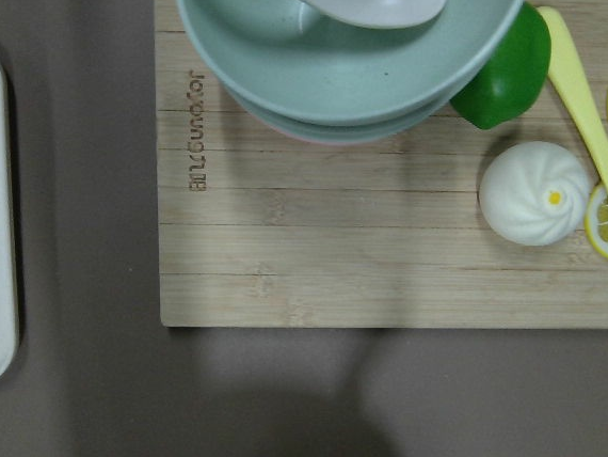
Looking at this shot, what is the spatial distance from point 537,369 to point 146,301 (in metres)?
0.263

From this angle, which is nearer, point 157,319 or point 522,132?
point 522,132

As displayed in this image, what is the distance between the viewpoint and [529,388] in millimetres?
335

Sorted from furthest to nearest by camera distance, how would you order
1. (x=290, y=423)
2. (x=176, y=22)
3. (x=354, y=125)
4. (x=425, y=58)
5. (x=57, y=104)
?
(x=290, y=423)
(x=57, y=104)
(x=176, y=22)
(x=425, y=58)
(x=354, y=125)

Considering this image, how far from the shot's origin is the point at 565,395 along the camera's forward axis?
33.6 centimetres

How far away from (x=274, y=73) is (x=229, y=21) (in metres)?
0.029

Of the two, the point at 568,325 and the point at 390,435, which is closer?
the point at 568,325

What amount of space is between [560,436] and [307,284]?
207 mm

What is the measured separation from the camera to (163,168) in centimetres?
29.5

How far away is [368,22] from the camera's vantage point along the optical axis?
0.214m

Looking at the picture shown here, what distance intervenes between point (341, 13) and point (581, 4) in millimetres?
173

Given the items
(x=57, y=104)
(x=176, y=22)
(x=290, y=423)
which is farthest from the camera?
(x=290, y=423)

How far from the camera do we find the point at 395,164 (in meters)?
0.298

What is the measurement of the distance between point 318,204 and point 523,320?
0.150 metres

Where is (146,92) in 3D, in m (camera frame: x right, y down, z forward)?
(-0.098, -0.085, 0.305)

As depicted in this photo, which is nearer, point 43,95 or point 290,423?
point 43,95

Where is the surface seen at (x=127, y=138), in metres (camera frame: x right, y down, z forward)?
(-0.111, -0.057, 0.308)

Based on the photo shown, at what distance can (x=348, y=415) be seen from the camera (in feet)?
1.095

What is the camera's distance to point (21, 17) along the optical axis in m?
0.298

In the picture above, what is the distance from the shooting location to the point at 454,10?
213 millimetres

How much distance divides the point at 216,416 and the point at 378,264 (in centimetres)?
14.9

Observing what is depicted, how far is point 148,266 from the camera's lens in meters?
0.318

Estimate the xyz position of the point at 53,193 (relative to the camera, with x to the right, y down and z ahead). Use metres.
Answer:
(-0.158, -0.022, 0.312)
